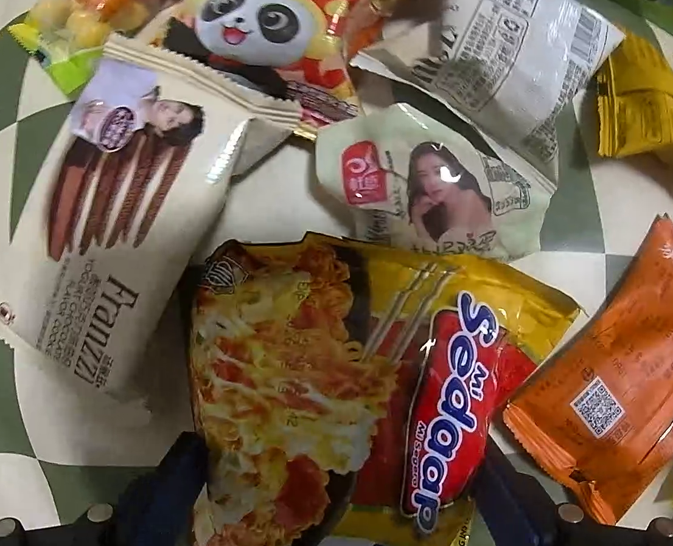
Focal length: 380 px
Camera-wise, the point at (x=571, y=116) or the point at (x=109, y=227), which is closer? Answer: point at (x=109, y=227)
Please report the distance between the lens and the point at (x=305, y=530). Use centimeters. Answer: 7.9
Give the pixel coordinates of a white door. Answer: not found
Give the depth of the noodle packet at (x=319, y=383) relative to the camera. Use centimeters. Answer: 8.9
